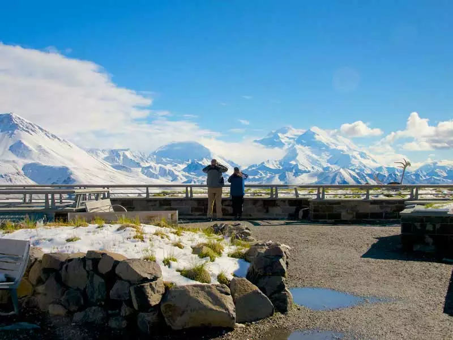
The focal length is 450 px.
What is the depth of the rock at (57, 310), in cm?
596.1
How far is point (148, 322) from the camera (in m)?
5.53
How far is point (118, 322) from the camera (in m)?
5.70
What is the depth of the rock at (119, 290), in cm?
581.2
